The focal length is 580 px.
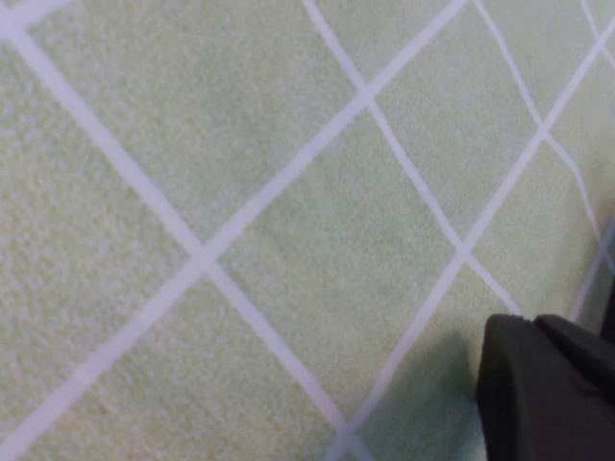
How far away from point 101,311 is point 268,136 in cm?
3.8

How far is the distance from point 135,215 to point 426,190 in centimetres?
6.1

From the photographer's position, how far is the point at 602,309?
0.15 meters

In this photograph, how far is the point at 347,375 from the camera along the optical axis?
0.321 feet

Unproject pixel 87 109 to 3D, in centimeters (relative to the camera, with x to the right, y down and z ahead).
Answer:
(-2.8, -1.7, 7.6)

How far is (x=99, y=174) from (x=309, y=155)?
3.6 centimetres

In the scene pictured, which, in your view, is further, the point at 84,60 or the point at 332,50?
the point at 332,50

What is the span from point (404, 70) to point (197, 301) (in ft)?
0.21

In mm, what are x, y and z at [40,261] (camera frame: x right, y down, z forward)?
(-32, 3, 70)

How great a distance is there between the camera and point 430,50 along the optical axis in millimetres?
121

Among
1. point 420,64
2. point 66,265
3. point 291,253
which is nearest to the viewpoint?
point 66,265

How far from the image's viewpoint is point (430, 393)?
10.9 centimetres

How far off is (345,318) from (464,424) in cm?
3.7

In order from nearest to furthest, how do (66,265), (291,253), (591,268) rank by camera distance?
(66,265), (291,253), (591,268)

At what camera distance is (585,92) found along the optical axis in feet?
0.53

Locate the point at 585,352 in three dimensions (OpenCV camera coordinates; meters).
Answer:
(0.045, 0.018, 0.093)

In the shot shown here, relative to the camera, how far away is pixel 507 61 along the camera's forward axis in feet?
0.46

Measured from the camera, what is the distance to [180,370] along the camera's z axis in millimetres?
80

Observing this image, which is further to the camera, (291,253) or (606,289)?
(606,289)

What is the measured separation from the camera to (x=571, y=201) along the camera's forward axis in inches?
5.88

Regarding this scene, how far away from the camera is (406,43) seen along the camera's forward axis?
0.12 metres

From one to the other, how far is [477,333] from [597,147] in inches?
2.98

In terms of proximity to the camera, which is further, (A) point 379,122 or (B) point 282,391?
(A) point 379,122
